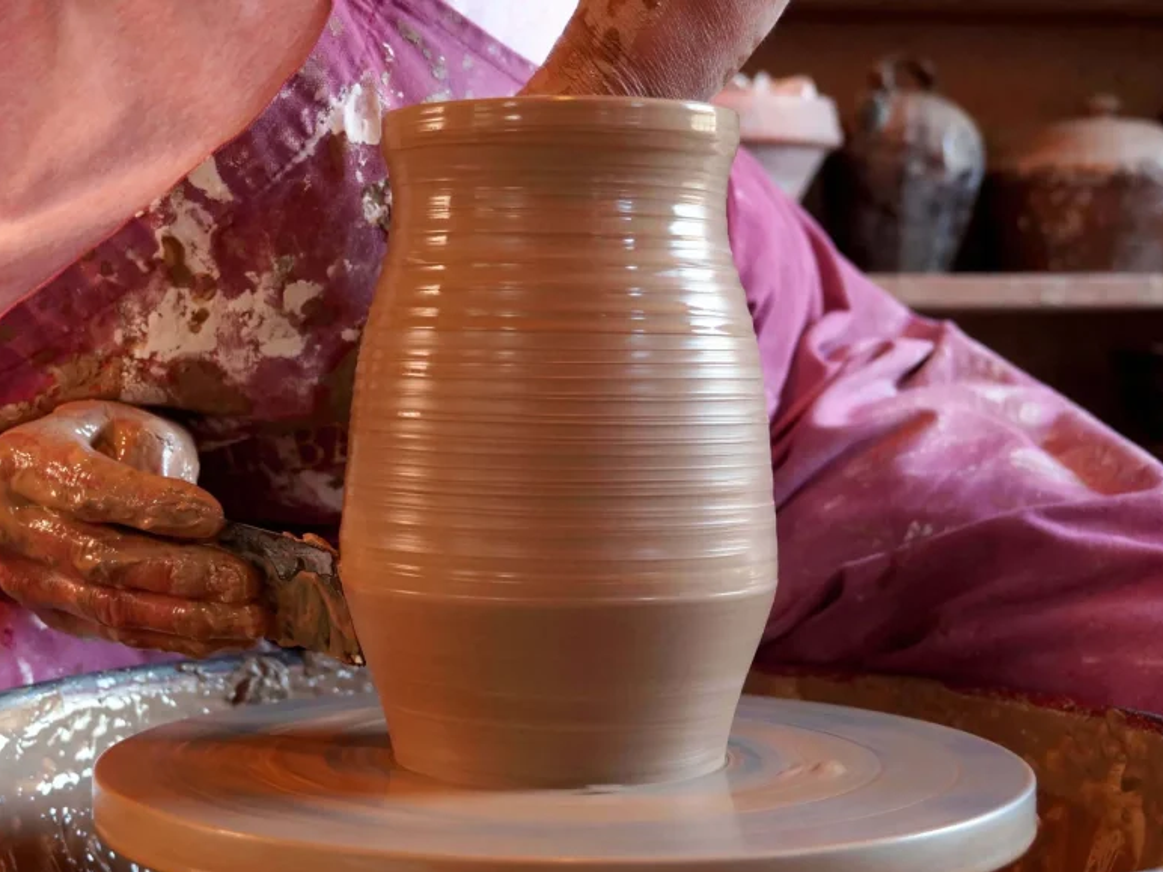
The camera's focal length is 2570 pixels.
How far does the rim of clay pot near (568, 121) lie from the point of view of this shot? ~808 millimetres
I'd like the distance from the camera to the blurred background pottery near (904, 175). ~2421 millimetres
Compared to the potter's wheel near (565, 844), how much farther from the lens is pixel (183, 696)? ~283 millimetres
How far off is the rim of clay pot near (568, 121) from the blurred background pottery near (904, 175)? ~1679 millimetres
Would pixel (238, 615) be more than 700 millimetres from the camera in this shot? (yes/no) yes
